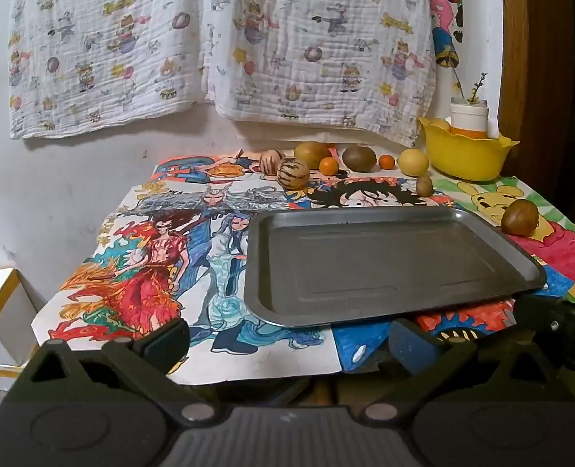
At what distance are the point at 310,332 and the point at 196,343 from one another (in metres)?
0.087

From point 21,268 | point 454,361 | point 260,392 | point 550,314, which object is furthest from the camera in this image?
point 21,268

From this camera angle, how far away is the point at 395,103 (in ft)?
1.948

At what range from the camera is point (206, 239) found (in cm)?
35.4

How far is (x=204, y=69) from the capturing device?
1.777 feet

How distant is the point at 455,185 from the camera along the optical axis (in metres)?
0.536

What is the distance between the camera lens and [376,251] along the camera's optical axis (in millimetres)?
335

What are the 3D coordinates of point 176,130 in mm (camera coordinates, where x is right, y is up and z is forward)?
(-233, 218, 605)

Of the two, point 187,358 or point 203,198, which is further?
point 203,198

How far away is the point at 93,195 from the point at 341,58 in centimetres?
63.2

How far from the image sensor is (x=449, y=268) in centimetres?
29.9

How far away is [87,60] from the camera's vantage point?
48.0 centimetres

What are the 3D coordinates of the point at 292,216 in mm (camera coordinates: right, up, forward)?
(6, 22, 390)

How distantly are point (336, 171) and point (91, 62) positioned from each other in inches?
22.04

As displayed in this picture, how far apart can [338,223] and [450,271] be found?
0.505 ft

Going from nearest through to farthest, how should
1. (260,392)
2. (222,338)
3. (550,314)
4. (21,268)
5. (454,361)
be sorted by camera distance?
(454,361), (550,314), (260,392), (222,338), (21,268)

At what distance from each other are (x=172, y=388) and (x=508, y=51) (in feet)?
2.678

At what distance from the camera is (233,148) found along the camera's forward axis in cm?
64.1

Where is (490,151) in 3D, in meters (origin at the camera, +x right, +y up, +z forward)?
(0.379, 0.157, 0.480)

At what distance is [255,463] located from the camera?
4.5cm

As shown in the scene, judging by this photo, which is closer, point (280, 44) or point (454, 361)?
point (454, 361)

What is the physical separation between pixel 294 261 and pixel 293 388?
0.148 m
